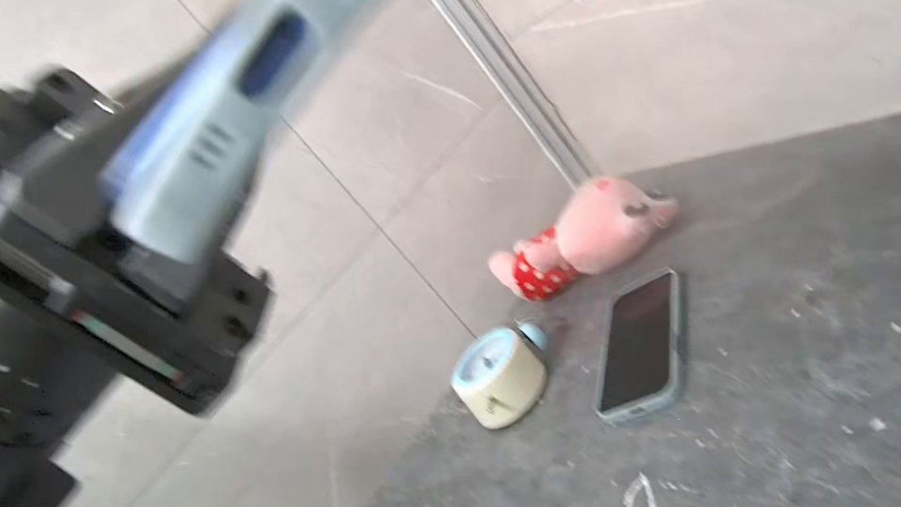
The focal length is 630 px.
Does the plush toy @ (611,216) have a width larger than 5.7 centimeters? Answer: yep
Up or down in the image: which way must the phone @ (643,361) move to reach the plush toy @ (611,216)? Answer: up
